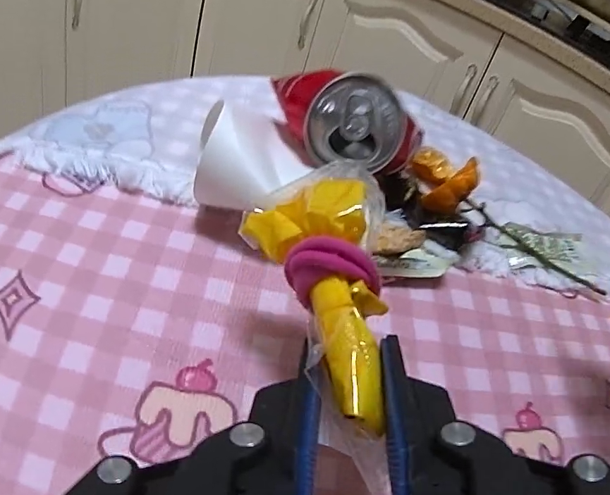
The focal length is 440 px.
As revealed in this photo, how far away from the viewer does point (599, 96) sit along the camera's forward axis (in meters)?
0.619

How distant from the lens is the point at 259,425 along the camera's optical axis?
8.4 cm

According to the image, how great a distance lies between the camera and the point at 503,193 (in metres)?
0.305

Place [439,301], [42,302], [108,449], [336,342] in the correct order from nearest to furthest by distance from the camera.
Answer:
[336,342], [108,449], [42,302], [439,301]

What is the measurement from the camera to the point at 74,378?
14.1 centimetres

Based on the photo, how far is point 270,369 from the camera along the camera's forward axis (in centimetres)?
16.6

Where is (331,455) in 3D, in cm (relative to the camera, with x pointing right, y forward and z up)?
(0.8, 14.4, -7.5)

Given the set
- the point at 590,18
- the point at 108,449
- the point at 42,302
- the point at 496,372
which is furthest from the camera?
the point at 590,18

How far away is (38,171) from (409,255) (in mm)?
211

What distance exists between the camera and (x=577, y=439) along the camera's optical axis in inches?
6.44

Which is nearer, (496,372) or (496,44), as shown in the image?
(496,372)

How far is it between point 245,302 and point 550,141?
30.16 inches

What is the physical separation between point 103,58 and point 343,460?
1.114 meters

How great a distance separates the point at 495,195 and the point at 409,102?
0.433 ft

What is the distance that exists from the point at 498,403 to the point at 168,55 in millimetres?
1235

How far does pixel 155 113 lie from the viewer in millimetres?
277

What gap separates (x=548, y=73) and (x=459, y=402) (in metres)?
0.735

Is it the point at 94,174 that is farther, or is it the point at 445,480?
the point at 94,174

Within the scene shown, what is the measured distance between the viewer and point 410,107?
372mm

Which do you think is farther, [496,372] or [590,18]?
[590,18]

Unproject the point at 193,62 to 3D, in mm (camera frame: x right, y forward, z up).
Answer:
(-351, 1216, 563)

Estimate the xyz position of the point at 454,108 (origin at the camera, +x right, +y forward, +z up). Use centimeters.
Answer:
(30.1, 81.7, 28.6)

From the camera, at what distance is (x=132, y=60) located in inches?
40.68
